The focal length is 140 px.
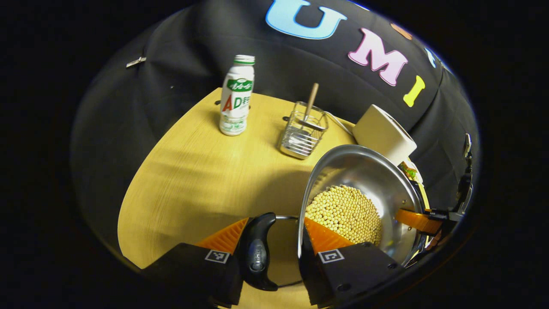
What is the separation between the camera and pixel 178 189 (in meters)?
0.177

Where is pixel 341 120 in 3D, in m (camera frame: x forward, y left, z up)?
(0.569, -0.290, 0.192)

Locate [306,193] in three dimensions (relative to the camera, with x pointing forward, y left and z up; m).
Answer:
(0.118, -0.026, -0.036)

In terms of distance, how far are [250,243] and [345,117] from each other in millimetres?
780

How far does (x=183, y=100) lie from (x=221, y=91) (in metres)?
0.234

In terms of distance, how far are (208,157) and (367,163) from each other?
0.955 ft

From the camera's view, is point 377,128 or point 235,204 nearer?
point 235,204

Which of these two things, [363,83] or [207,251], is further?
[363,83]

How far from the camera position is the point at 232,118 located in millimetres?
253

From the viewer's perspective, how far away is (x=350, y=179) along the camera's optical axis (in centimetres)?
22.6

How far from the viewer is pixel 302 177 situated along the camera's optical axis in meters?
0.276

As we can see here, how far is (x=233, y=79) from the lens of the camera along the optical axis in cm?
19.0

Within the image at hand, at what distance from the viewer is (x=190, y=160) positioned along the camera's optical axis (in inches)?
8.69

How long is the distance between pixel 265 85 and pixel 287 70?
12.5cm

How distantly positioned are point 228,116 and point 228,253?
0.253m

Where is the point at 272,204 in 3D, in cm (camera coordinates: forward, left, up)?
(21.7, 0.8, -8.8)

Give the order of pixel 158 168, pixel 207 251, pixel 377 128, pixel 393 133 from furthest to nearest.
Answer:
1. pixel 377 128
2. pixel 393 133
3. pixel 158 168
4. pixel 207 251

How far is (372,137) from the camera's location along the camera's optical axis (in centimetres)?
37.4

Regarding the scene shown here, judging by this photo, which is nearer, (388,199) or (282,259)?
(282,259)

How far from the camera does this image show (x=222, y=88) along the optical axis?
20.8 centimetres

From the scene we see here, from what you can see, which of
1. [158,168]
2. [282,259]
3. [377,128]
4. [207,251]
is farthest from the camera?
[377,128]

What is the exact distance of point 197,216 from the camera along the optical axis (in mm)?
163

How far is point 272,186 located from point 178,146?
0.209 metres
